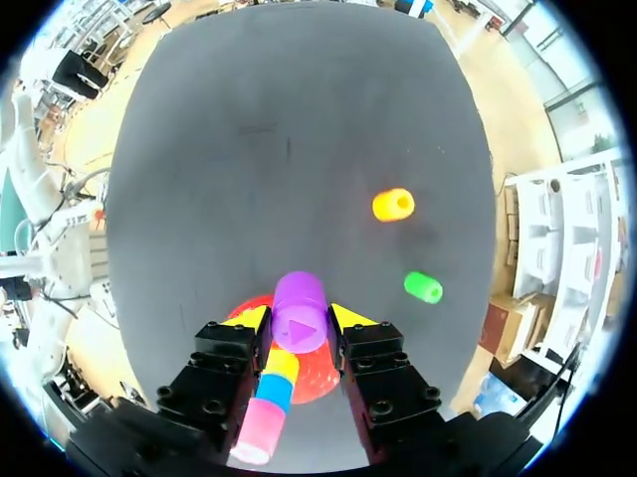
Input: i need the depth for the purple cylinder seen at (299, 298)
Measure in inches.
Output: 4.1 inches
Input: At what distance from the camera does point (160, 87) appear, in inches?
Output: 9.7 inches
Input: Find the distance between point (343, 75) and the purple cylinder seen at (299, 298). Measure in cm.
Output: 29.8 centimetres
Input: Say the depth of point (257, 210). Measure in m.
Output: 0.247 metres
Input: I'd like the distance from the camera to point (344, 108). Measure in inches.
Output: 9.4 inches
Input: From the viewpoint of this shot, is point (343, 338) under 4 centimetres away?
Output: nope
